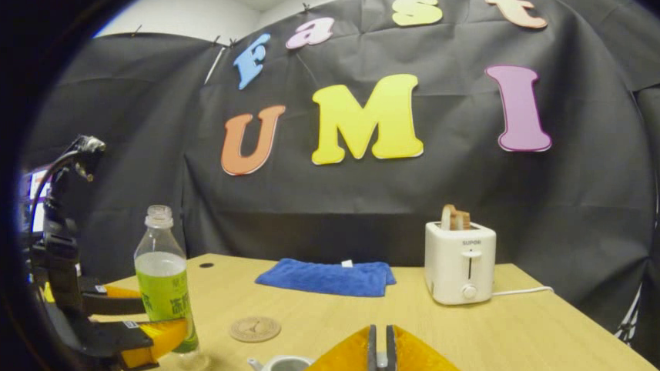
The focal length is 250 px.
<question>Roughly how far is the spot at (343, 118) from the spot at (237, 296) in the actual scene?</question>
<answer>That's roughly 663 mm.</answer>
<question>Roughly how far is the spot at (520, 326) from the spot at (346, 136) in the actual scene?</question>
<answer>That's roughly 729 mm.</answer>
<question>Roughly how far is the spot at (176, 187) from the spot at (373, 141) in the actual scene?</question>
<answer>That's roughly 975 mm.</answer>
<question>Check which of the spot at (373, 141) and the spot at (176, 187) is farther from the camera.</question>
<answer>The spot at (176, 187) is farther.</answer>
<question>Work out how much farther the spot at (247, 142) lies from the camera than the spot at (346, 136) does.</question>
<answer>By about 196 mm.</answer>
<question>How far away does the spot at (237, 296) sit from the point where this was shot?</question>
<answer>Roughly 499 mm from the viewpoint.</answer>
